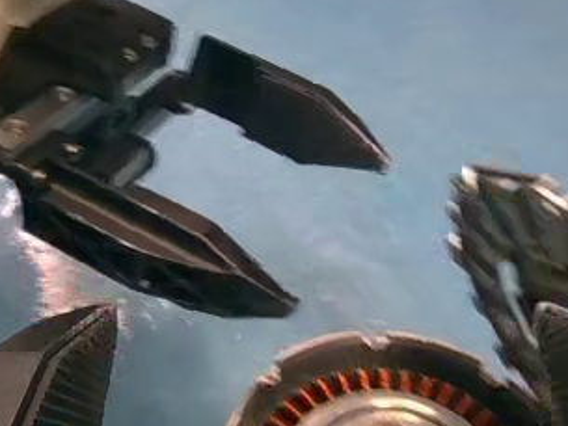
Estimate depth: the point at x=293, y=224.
approximately 12.4in
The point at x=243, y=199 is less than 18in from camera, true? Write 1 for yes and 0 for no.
1
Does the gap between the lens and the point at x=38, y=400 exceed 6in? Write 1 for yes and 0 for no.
0
